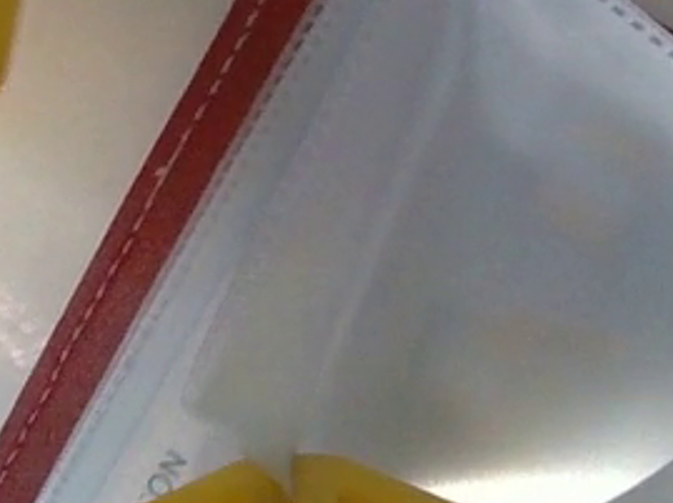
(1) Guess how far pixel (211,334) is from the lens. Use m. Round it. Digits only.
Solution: 0.11
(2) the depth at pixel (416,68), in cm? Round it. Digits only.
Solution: 10
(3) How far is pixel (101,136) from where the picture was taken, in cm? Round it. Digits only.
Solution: 12
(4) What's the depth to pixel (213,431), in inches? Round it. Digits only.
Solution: 4
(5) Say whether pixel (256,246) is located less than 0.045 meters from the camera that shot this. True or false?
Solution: false
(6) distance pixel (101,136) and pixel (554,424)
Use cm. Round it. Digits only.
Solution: 6
